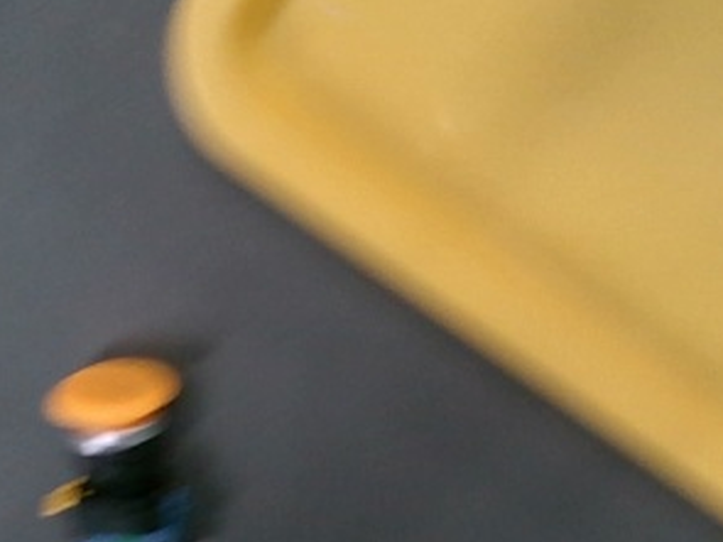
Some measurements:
viewer distance to the surface at (x=555, y=408) (inches) = 13.1
viewer distance to the surface at (x=714, y=290) (inches) = 12.8
viewer distance to the surface at (x=415, y=398) (inches) = 13.0
viewer distance to the surface at (x=292, y=170) (inches) = 11.0
viewer distance to the surface at (x=8, y=145) (inches) = 11.8
viewer distance to the surface at (x=33, y=307) (inches) = 12.4
